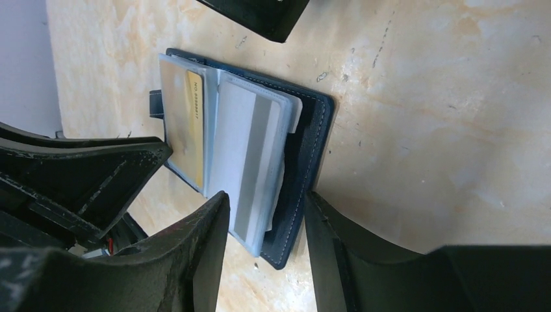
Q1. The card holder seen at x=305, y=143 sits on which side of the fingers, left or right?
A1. right

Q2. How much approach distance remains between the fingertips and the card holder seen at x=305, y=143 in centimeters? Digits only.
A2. 1.7

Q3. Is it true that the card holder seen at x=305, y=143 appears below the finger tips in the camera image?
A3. no

